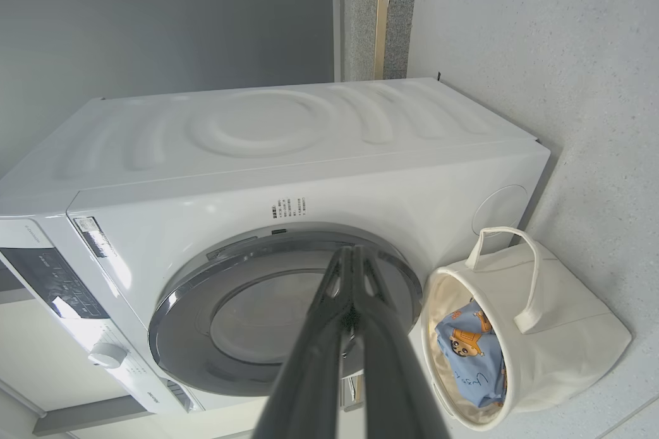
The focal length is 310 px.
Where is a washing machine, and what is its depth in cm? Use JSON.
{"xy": [168, 222], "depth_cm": 40.4}
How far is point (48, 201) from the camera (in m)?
0.376
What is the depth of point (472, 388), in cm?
46.5
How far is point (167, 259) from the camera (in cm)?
43.7
